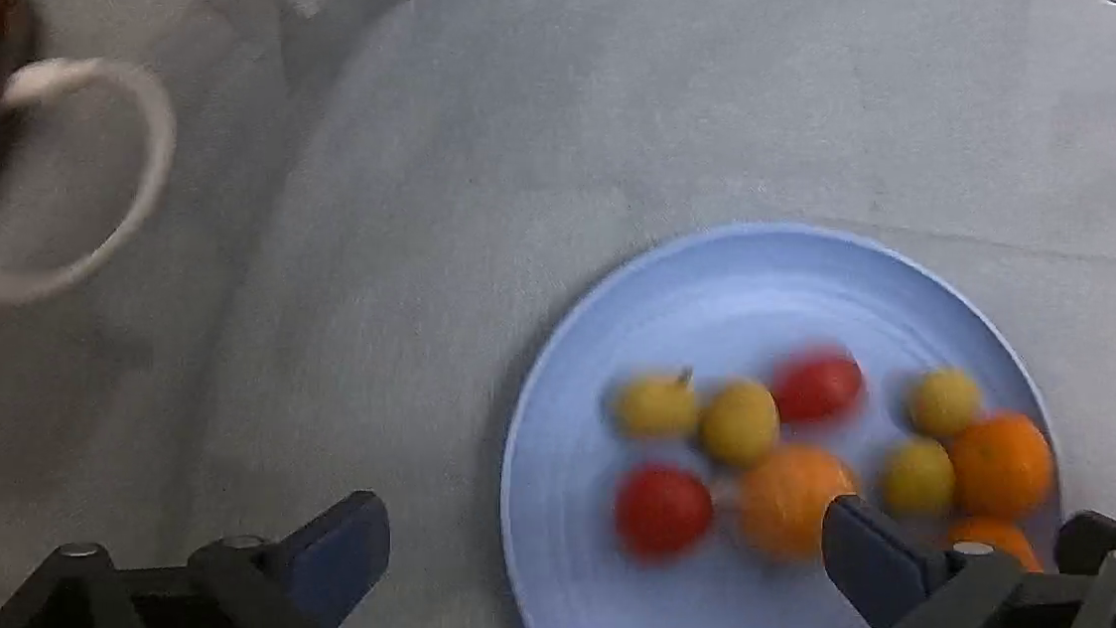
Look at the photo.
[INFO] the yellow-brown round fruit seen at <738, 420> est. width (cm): 2.9
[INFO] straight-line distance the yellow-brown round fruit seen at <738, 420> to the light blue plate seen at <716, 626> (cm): 6.8
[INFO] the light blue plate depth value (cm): 22.4
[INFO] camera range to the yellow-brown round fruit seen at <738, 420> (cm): 23.5
